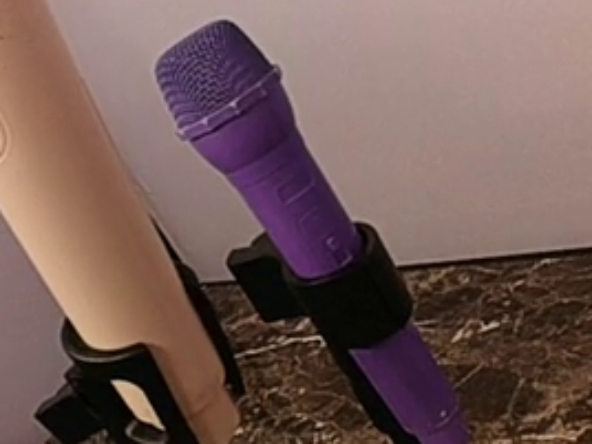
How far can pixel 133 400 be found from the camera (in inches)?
8.26

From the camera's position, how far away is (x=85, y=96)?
0.565 feet

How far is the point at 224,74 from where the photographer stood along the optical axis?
0.943ft

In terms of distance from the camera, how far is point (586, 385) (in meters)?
0.500

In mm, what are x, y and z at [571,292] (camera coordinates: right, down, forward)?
(226, 58, 595)

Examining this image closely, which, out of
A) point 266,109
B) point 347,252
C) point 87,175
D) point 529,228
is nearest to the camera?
point 87,175

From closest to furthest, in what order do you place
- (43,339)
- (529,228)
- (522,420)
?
(522,420) < (529,228) < (43,339)

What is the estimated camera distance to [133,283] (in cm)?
18.9

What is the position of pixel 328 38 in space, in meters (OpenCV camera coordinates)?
(0.029, -0.169, 0.686)

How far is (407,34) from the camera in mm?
636

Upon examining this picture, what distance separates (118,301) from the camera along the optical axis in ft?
0.619

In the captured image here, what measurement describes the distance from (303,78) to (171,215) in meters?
0.351

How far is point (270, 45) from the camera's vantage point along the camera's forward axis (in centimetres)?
72.8

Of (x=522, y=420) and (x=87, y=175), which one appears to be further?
(x=522, y=420)

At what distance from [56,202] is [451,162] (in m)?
0.562

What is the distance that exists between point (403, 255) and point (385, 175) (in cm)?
10.3

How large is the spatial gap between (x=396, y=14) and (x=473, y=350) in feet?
0.952

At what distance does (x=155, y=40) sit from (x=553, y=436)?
0.584 meters

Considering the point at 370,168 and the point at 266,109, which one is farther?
the point at 370,168

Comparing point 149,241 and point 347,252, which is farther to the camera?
point 347,252

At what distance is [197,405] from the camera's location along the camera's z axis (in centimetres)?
21.0

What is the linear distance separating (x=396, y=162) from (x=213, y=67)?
0.466 m

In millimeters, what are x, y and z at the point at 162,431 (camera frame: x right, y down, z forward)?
(-39, 61, 211)
